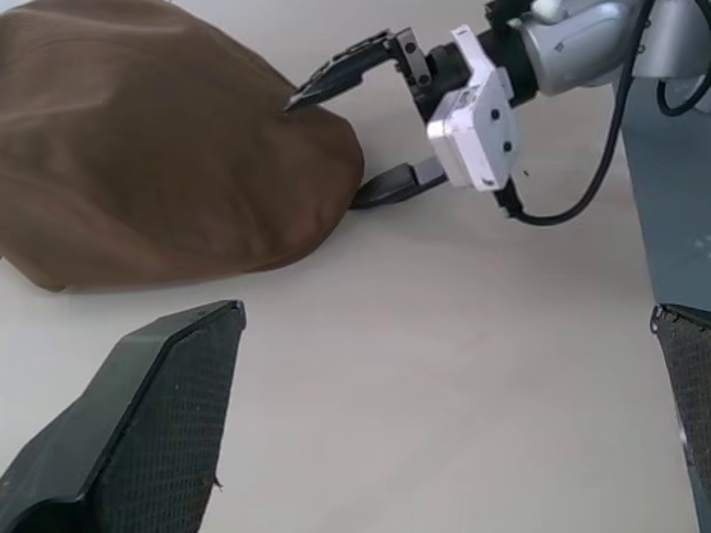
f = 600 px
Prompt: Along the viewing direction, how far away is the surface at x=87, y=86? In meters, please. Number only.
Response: 0.34

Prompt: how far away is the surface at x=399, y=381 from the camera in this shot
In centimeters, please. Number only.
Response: 33

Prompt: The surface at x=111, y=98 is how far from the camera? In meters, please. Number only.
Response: 0.33

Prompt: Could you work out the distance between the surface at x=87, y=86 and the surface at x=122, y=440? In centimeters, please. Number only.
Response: 32

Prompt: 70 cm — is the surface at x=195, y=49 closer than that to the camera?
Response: Yep.

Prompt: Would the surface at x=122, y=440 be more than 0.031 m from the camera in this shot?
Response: Yep.

